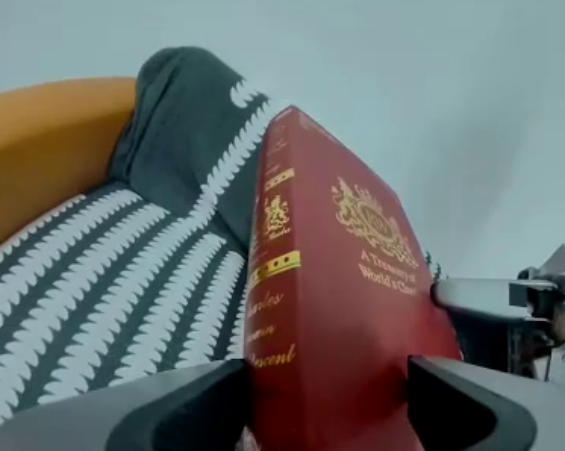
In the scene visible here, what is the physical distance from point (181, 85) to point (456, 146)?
1.673 feet

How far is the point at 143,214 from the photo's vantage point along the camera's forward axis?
1.079 feet

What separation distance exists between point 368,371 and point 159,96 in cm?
42.4

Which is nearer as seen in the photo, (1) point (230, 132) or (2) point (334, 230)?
(2) point (334, 230)

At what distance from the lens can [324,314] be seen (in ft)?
0.316

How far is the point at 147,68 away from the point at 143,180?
174 mm

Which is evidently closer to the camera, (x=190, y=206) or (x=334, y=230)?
(x=334, y=230)

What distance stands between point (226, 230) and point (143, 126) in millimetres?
212

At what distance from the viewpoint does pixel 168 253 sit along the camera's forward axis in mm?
299

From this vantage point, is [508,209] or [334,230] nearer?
[334,230]

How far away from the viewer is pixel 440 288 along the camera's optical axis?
0.149 m

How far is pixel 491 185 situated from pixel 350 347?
1.809ft

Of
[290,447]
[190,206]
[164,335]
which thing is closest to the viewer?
[290,447]

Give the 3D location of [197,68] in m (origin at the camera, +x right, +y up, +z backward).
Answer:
(-0.137, 0.240, -0.320)

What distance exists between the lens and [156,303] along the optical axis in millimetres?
236

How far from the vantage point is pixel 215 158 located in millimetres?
354

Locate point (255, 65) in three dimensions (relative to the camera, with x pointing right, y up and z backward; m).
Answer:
(-0.058, 0.287, -0.378)

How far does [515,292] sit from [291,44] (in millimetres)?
471

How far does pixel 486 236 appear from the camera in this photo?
43.9 centimetres

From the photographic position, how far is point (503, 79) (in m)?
0.286

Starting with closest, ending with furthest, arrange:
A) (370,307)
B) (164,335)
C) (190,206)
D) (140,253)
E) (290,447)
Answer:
(290,447)
(370,307)
(164,335)
(140,253)
(190,206)

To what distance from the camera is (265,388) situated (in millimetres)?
83

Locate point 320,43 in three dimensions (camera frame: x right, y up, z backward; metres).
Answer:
(0.052, 0.320, -0.343)
